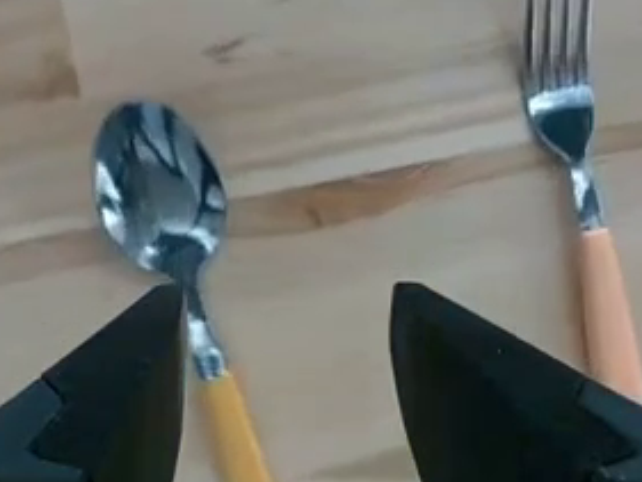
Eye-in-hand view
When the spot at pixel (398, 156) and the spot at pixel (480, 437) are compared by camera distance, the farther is the spot at pixel (398, 156).
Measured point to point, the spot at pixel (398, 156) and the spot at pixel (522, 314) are 3.0 inches apart.
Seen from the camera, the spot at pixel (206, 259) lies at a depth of 10.2 inches.
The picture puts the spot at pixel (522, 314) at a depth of 11.3 inches.
